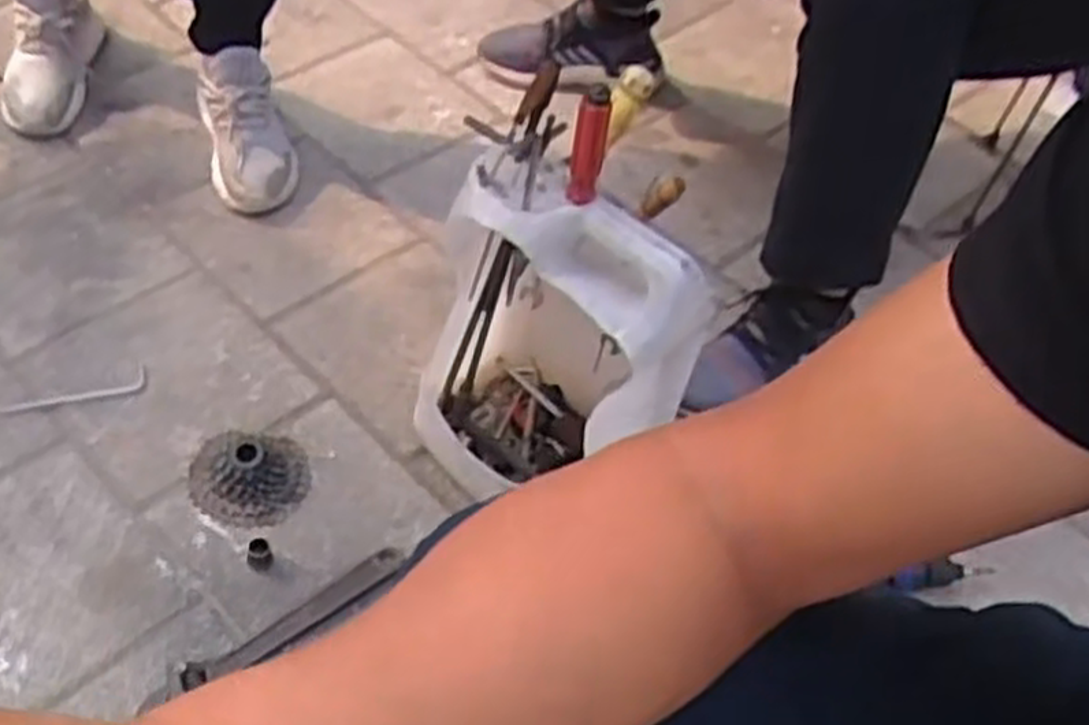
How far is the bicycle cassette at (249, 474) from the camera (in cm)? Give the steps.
Edges: (187, 479), (311, 479)
Physical size ≈ 12.0 cm
Size in pixels = 311 − 187 = 124 px
Focal length ≈ 1050 px
Distance = focal length × physical size / size in pixels = 1050 × 12.0 / 124 = 101.6 cm
